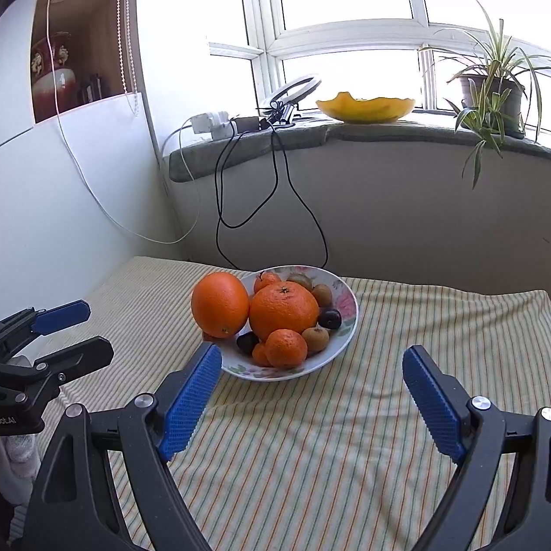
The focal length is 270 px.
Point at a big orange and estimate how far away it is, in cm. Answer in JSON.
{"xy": [220, 304], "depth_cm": 25.2}
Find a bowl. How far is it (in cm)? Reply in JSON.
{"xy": [348, 323], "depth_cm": 27.5}
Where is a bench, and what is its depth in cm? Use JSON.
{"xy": [352, 436], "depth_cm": 19.9}
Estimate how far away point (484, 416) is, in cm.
6.0
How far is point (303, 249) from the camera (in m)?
0.598
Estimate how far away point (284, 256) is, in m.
0.624
